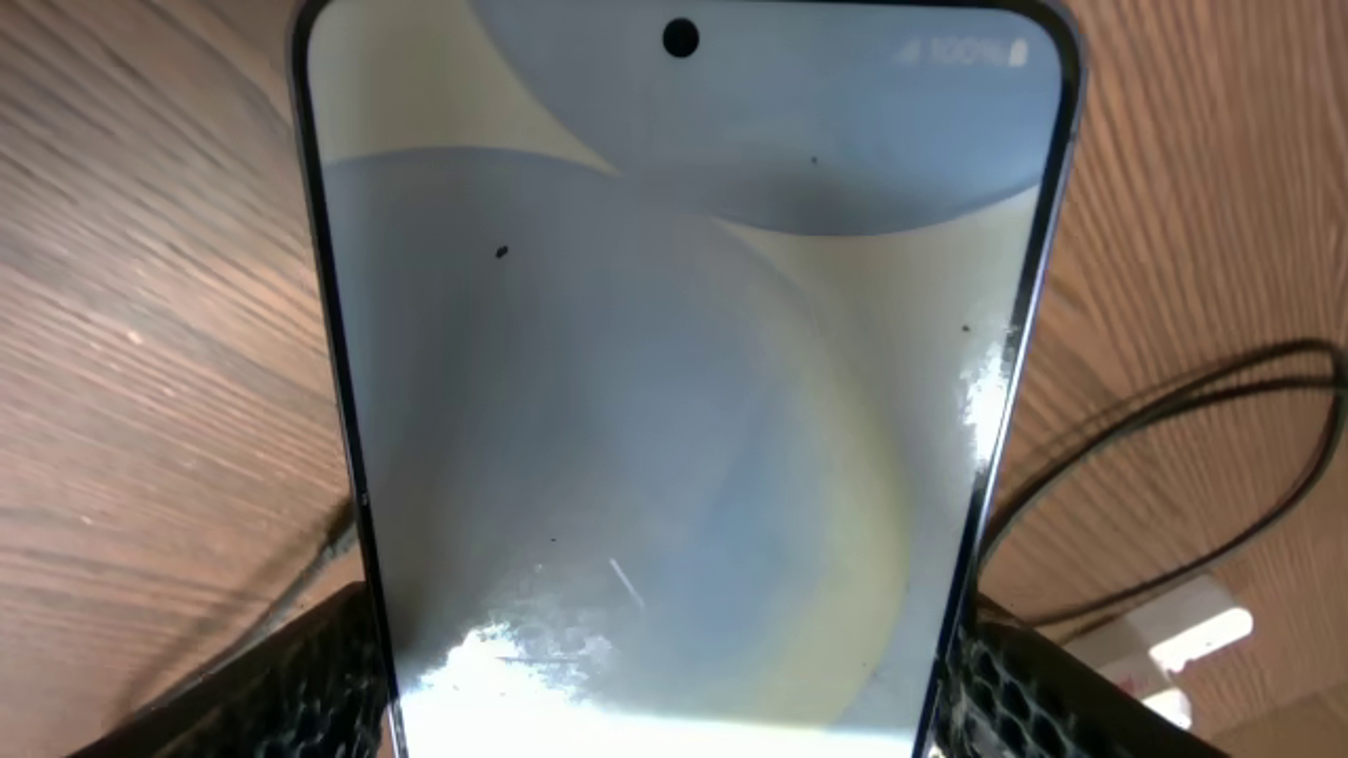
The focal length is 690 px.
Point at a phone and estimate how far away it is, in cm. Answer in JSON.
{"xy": [685, 209], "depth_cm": 6.7}
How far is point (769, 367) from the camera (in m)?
0.07
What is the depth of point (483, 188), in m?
0.07
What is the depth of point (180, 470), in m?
0.21
